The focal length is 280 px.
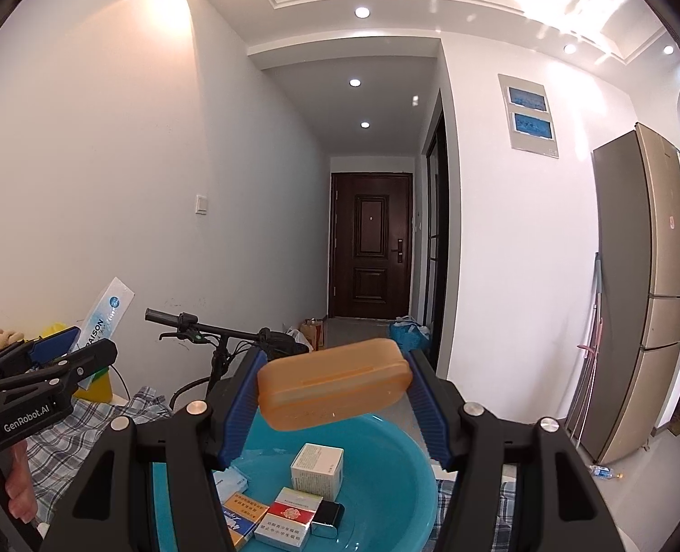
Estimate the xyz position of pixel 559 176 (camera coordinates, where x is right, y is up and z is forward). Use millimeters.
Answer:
(1221, 554, 1117)

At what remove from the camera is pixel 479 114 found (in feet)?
3.88

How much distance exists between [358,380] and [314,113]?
119.43 inches

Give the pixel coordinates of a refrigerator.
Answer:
[642, 296]

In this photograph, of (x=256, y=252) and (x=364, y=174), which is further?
(x=364, y=174)

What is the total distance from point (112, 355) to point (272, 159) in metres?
2.16

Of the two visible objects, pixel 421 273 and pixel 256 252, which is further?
pixel 421 273

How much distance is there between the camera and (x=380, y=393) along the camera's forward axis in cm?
9.8

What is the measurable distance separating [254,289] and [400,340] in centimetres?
142.7

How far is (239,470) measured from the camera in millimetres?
307

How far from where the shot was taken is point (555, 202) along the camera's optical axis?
1142 millimetres

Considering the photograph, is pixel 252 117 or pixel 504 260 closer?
pixel 504 260

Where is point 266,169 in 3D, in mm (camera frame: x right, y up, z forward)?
(-549, 808, 1948)

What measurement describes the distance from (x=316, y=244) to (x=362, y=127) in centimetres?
155.5

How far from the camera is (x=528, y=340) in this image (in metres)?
1.25

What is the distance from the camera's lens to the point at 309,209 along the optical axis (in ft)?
10.07

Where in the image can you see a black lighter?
(329, 518)

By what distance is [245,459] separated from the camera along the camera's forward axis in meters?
0.34

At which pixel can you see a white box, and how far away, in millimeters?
(317, 471), 282 millimeters

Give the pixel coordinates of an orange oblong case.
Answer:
[333, 389]

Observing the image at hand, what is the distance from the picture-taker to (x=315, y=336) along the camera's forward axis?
2.87 m
